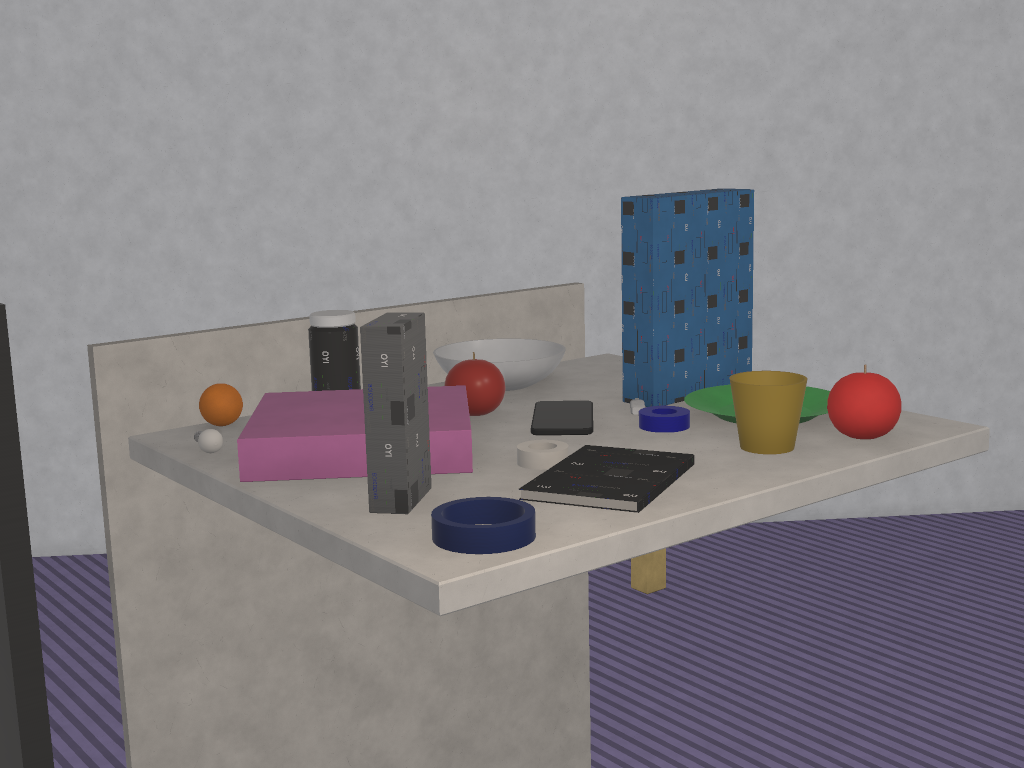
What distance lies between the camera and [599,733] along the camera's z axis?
2.714 meters

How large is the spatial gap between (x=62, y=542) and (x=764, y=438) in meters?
2.999

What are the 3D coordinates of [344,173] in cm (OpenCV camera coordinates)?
(-48.5, -60.9, 375.3)

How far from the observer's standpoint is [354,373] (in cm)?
169.4

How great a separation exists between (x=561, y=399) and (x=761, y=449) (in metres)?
0.371

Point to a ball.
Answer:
[220, 404]

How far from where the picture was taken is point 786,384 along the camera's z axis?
4.857 ft

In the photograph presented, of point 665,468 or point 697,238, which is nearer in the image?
point 665,468

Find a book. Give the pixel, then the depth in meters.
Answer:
(608, 478), 1.320 meters

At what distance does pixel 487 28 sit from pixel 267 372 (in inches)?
85.92

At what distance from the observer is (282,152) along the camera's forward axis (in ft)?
12.231

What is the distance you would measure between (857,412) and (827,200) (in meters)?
2.547

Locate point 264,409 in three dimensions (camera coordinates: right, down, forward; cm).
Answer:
(-28.8, 3.0, 150.9)

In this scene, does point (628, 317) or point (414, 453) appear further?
point (628, 317)

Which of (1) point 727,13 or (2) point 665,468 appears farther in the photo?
(1) point 727,13

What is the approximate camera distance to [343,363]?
1.680m

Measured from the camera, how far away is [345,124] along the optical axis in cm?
372.5

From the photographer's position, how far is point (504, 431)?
1574 millimetres

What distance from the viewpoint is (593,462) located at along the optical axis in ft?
4.531
